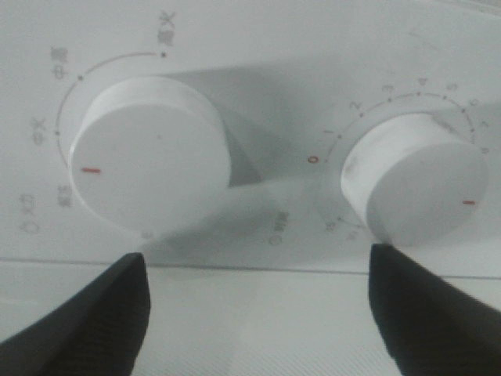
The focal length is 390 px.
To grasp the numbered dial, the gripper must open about 3.4 centimeters.
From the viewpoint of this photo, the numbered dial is 10.9 centimeters away.
